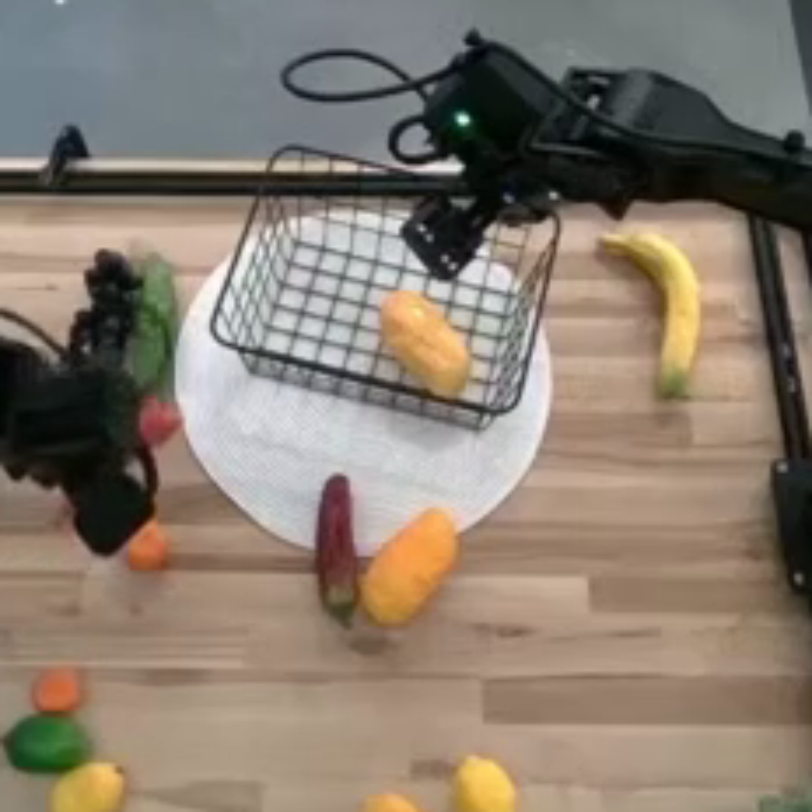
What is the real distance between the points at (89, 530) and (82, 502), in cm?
2.3
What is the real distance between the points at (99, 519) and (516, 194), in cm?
39.8
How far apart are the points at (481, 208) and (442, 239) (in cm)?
4.4
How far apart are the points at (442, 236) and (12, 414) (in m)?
0.341
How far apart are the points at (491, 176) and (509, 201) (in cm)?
2.4
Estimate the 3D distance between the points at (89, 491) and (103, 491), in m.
0.017
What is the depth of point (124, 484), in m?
0.859
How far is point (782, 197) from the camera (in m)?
0.682
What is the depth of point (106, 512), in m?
0.854
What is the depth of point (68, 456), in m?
0.860
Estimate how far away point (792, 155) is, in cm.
68.5
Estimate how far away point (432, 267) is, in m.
0.854
